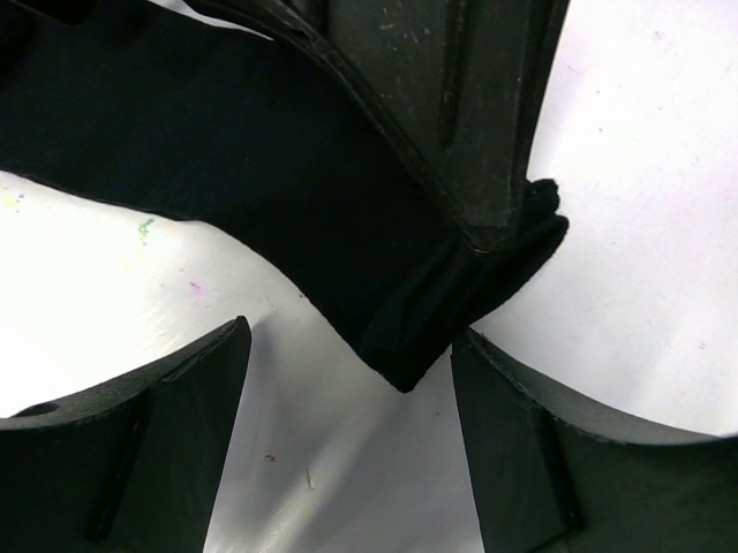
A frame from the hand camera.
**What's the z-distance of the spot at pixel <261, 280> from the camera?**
16.5 cm.

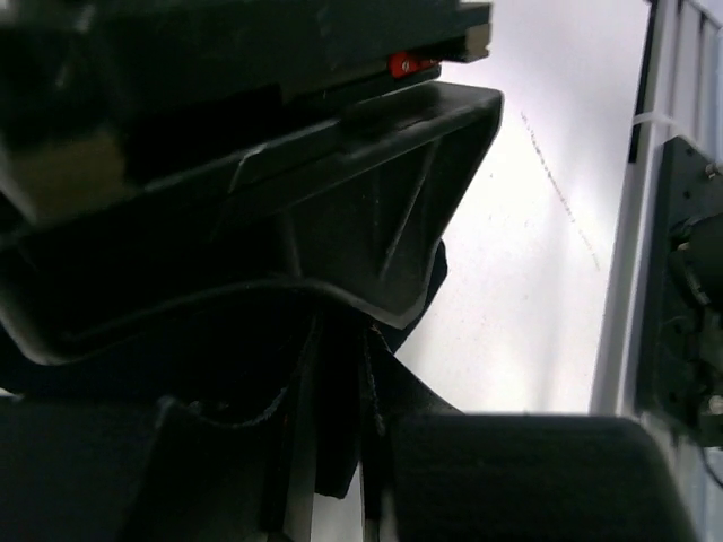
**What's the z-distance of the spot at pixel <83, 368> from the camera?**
13.7 cm.

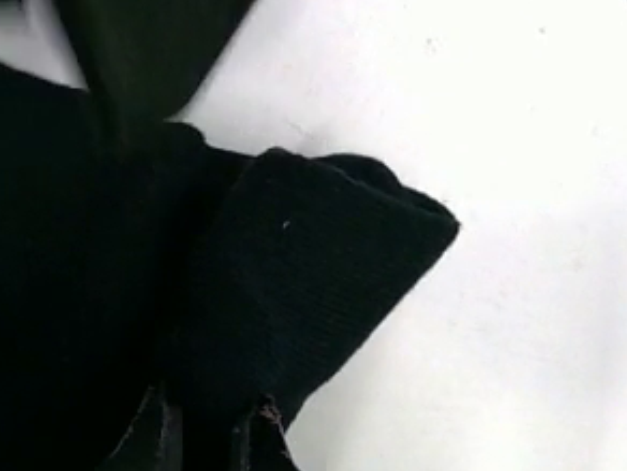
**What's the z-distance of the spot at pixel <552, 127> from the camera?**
23.6 cm.

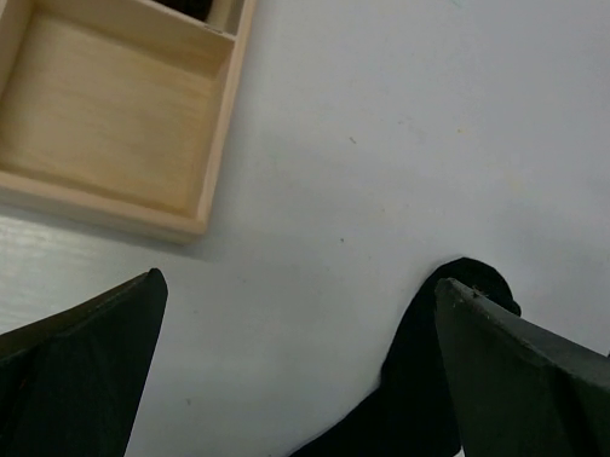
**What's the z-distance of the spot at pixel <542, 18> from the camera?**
46.6 cm.

